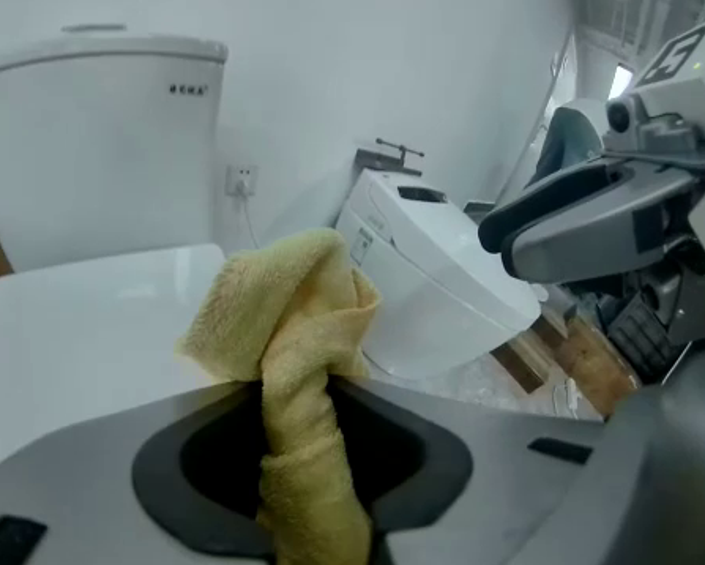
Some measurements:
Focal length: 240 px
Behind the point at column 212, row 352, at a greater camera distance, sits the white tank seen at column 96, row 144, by 77 millimeters.
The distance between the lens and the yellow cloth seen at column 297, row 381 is 92 millimeters.
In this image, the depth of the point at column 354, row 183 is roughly 839 millimeters.
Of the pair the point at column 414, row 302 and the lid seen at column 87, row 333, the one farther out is the point at column 414, row 302.
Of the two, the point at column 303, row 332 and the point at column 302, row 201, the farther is the point at column 302, row 201.
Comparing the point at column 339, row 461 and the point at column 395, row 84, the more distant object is the point at column 395, row 84.
